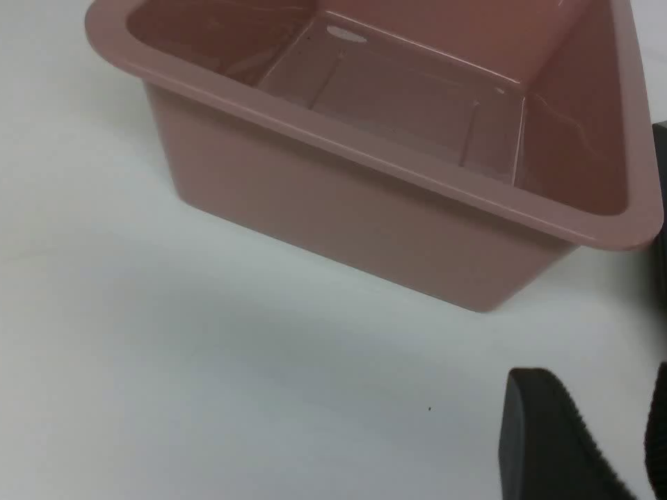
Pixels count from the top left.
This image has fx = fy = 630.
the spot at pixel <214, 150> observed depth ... 247 millimetres
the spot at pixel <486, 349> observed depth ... 280 millimetres
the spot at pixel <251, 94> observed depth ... 214 millimetres
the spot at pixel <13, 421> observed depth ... 214 millimetres
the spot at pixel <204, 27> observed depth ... 300 millimetres
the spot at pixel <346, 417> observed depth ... 241 millimetres
